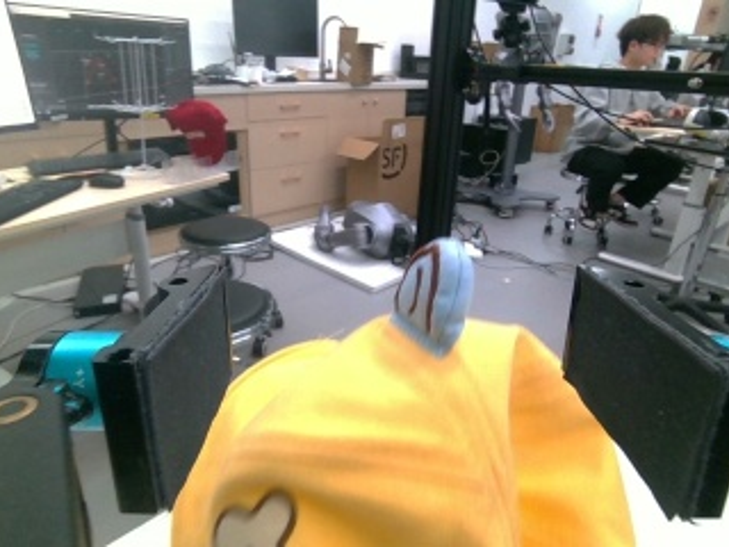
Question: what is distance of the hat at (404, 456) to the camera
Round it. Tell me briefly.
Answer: About 14 cm from the camera.

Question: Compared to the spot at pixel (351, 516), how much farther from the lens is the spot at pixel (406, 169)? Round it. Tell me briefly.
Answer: 303 cm behind.

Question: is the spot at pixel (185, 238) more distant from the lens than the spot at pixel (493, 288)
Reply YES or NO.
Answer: NO

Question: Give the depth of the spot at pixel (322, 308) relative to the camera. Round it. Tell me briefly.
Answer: 215 cm from the camera.

